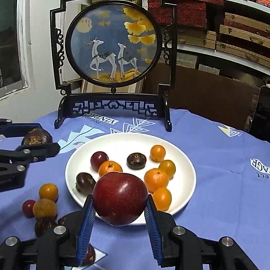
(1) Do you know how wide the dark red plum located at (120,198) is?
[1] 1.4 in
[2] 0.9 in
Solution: 1
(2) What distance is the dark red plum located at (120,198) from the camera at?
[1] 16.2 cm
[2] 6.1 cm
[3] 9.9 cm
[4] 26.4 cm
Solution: 3
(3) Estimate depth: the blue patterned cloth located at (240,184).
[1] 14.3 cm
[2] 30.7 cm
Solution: 2
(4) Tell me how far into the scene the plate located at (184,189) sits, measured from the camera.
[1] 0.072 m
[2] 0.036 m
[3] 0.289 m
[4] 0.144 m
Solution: 3
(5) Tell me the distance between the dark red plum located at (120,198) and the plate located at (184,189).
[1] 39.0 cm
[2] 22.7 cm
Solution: 2
